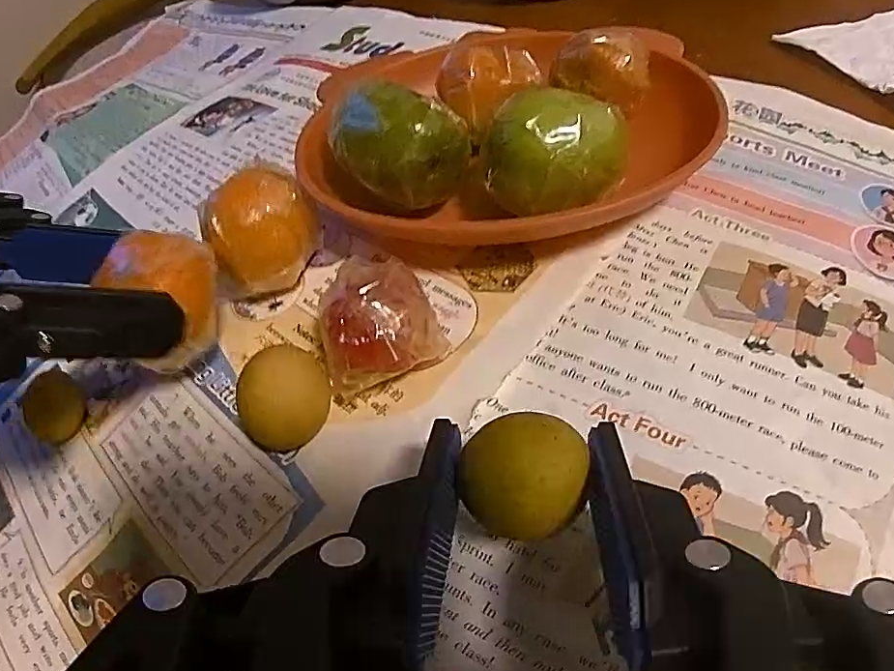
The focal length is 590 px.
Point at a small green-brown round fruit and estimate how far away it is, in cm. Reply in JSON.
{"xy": [527, 461], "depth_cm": 10.6}
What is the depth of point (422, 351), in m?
0.156
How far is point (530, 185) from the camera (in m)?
0.176
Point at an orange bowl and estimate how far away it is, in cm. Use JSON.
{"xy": [677, 126], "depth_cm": 21.5}
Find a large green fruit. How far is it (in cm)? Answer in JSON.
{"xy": [554, 152], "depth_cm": 17.3}
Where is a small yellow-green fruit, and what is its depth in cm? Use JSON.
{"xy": [54, 400], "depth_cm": 14.4}
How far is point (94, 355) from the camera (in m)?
0.118
